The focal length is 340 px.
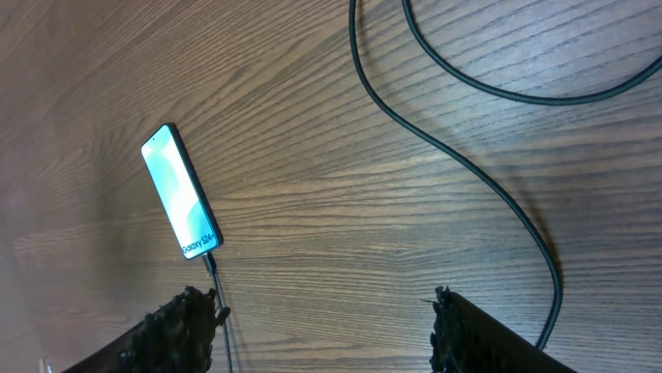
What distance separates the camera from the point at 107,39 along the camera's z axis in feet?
1.436

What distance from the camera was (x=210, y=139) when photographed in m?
0.370

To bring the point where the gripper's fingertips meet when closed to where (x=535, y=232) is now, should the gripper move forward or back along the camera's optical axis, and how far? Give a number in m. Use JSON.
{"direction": "forward", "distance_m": 0.120}

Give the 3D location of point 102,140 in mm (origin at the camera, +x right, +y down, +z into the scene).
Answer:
(-331, -65, 490)

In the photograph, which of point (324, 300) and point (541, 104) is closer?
point (541, 104)

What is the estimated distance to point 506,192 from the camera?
22.5 centimetres

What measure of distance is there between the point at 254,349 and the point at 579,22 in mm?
424

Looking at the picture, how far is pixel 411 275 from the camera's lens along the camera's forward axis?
0.276 metres

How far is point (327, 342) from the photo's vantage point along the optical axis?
33.6 cm

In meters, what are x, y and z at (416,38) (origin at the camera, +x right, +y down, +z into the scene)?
(0.063, -0.103, 0.238)

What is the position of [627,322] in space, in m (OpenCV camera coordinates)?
(0.187, 0.086, 0.208)

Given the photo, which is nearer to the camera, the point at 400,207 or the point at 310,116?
the point at 400,207

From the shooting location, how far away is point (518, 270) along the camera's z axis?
9.22 inches

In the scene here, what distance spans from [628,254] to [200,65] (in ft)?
1.291

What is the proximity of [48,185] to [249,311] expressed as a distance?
511 mm

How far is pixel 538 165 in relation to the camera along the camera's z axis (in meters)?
0.217

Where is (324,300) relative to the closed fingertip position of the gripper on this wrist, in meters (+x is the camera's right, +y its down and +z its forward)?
(-0.004, 0.079, 0.234)

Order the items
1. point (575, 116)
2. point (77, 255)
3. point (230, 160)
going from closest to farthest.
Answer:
point (575, 116)
point (230, 160)
point (77, 255)

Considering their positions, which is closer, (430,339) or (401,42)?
(401,42)

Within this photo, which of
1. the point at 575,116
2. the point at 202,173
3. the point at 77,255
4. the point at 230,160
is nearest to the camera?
the point at 575,116

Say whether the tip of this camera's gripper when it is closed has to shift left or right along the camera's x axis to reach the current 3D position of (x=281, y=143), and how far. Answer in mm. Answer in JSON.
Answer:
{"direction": "left", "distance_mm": 44}

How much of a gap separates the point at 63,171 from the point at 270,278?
46.7 cm

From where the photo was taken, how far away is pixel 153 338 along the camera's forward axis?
0.064 meters

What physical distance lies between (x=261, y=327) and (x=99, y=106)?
0.384 meters

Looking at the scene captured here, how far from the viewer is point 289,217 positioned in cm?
33.2

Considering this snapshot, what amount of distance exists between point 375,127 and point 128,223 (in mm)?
415

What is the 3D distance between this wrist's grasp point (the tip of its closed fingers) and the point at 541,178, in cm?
18.9
